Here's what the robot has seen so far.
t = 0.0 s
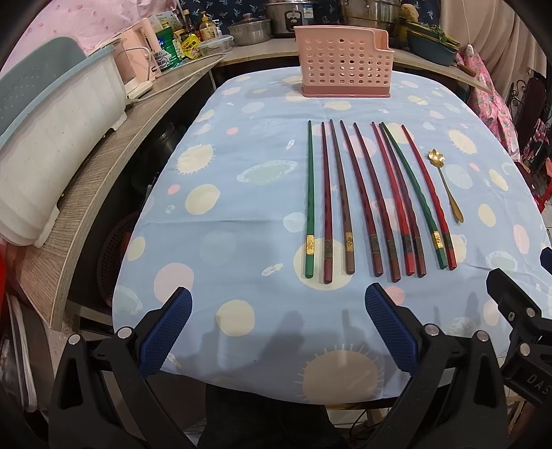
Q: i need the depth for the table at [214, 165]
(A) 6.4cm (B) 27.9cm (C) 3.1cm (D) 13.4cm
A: B
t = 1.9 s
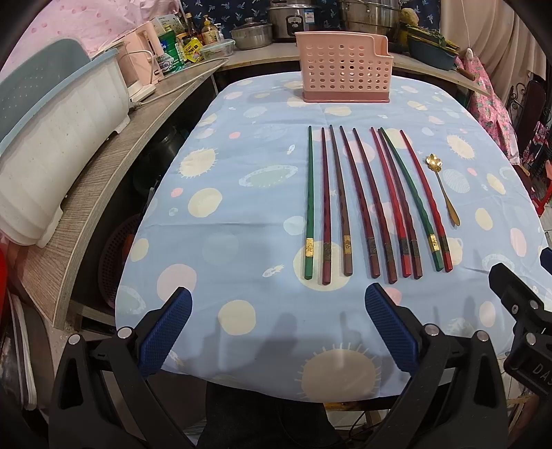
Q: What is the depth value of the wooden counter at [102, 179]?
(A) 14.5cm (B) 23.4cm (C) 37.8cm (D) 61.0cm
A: B
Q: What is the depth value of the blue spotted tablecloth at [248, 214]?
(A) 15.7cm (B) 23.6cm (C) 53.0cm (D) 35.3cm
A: B
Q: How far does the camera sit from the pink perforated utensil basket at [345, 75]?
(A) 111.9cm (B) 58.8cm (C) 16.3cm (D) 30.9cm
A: D
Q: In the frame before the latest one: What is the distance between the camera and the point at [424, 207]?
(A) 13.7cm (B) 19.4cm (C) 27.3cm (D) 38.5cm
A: B
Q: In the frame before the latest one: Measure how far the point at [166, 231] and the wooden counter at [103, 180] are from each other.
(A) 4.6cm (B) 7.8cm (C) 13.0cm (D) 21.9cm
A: C
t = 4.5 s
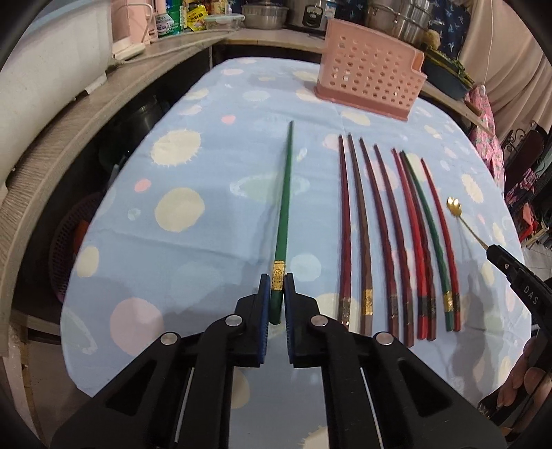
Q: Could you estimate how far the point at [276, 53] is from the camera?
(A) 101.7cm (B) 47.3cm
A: B
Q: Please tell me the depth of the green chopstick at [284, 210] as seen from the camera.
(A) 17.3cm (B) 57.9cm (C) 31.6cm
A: A
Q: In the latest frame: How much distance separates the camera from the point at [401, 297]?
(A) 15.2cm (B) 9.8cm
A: A
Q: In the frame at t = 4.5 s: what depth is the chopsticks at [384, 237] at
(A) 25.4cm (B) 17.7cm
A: B
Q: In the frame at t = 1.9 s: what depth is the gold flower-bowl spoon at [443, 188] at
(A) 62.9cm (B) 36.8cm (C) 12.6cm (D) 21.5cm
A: D
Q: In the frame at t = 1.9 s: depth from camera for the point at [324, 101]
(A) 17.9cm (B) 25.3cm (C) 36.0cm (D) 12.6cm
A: C
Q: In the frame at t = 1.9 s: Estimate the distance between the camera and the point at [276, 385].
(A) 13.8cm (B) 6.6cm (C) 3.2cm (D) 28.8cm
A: A
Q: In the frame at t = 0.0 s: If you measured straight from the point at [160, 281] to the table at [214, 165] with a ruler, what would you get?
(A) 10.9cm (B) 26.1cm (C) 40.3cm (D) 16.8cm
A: D
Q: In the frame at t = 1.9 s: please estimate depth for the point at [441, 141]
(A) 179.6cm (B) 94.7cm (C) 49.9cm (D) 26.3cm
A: D
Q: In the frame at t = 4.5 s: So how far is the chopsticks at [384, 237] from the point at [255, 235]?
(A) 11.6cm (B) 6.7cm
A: A
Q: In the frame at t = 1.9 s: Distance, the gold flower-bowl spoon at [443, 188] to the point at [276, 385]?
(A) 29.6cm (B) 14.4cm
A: A
